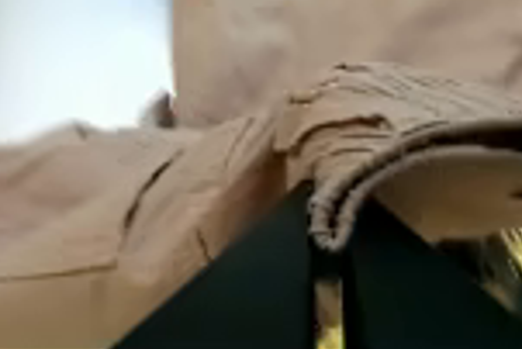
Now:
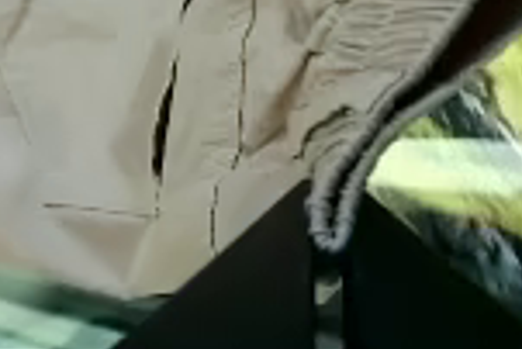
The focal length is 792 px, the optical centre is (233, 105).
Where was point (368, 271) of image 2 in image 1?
on the gripper
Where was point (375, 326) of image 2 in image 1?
on the gripper
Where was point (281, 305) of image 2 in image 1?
on the gripper
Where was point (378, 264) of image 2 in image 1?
on the gripper
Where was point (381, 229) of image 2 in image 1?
on the gripper
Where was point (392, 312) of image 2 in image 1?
on the gripper
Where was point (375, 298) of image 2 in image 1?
on the gripper
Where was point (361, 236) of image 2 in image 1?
on the gripper
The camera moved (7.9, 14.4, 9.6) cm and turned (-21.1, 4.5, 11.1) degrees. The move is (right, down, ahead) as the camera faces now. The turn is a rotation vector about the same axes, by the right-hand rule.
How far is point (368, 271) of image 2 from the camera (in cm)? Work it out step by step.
Same point in image 1: it moves with the camera, so can't triangulate
Depth ≈ 12.4 cm
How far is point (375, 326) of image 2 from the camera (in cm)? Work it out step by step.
Same point in image 1: it moves with the camera, so can't triangulate
Depth ≈ 11.1 cm
